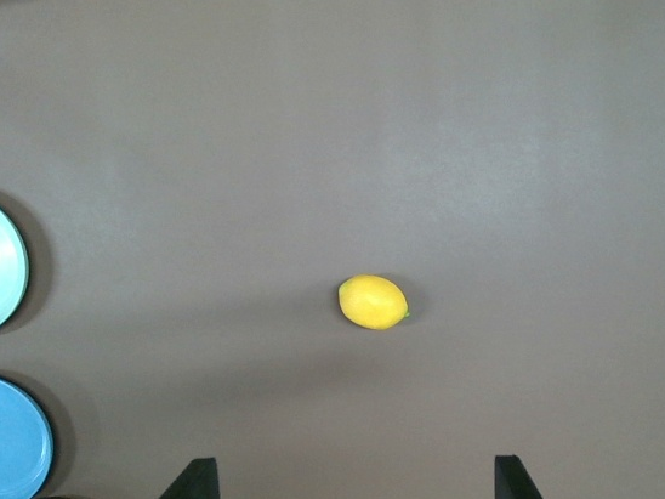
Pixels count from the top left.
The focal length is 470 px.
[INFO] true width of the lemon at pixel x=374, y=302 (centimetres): 8.0
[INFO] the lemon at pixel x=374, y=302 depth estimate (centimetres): 55.5
